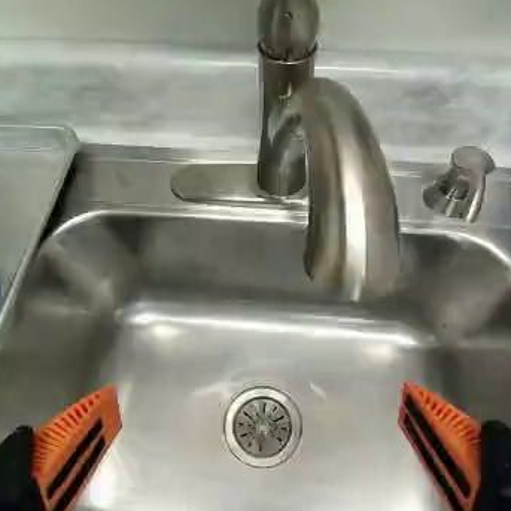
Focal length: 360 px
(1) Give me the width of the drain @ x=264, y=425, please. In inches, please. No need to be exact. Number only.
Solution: 5
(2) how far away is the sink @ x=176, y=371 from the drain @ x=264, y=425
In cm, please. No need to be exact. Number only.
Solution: 16
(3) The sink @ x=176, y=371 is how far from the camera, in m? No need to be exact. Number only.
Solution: 0.55
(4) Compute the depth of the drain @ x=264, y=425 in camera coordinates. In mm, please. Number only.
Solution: 531
